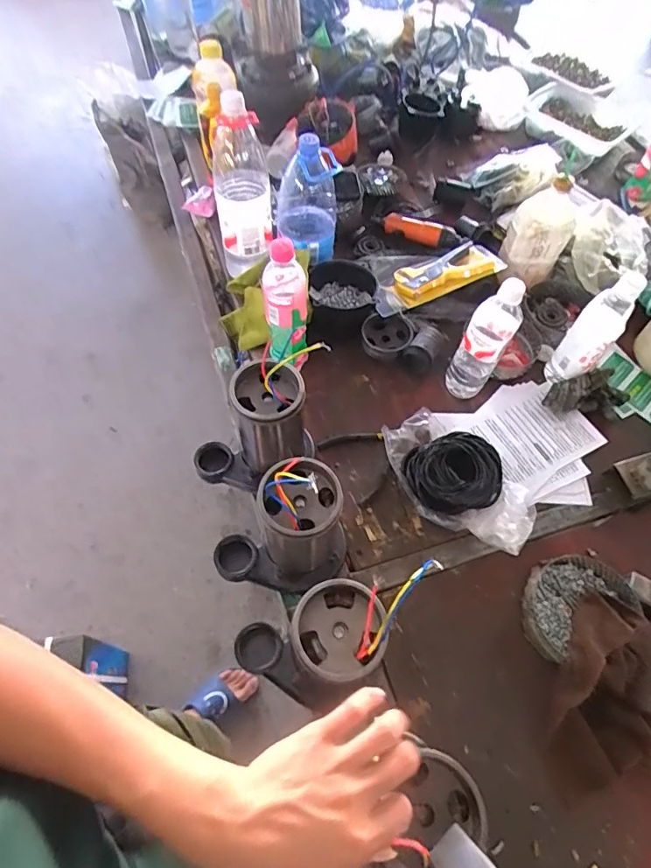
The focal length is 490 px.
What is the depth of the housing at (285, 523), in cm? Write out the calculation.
Opposite edges: (292, 458), (292, 593)
Physical size ≈ 16.3 cm
Size in pixels = 593 − 458 = 135 px
Distance from the camera = focal length × physical size / size in pixels = 490 × 16.3 / 135 = 59.2 cm
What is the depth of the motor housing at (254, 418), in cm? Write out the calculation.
Opposite edges: (253, 361), (253, 494)
Physical size ≈ 17.5 cm
Size in pixels = 494 − 361 = 133 px
Distance from the camera = focal length × physical size / size in pixels = 490 × 17.5 / 133 = 64.5 cm
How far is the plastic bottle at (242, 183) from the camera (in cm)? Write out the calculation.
Opposite edges: (228, 89), (254, 264)
Physical size ≈ 29.1 cm
Size in pixels = √((254 − 228)² + (264 − 89)²) = 177 px
Distance from the camera = focal length × physical size / size in pixels = 490 × 29.1 / 177 = 80.6 cm
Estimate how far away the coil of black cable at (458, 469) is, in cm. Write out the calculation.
Opposite edges: (402, 473), (502, 473)
Physical size ≈ 14.5 cm
Size in pixels = 502 − 402 = 100 px
Distance from the camera = focal length × physical size / size in pixels = 490 × 14.5 / 100 = 71.0 cm
